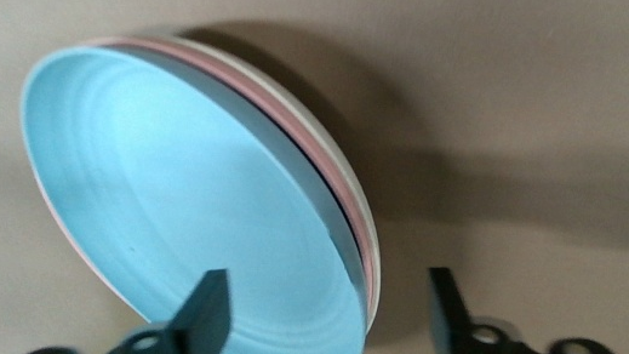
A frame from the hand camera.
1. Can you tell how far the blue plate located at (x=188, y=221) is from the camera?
24.9 cm
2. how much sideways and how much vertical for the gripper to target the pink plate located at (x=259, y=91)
left by 2.5 cm and up by 6.7 cm
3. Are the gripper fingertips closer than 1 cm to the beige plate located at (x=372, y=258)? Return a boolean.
false
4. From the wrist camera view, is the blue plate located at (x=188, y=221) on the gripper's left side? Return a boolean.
true
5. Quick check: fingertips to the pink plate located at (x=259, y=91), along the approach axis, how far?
0.9 cm
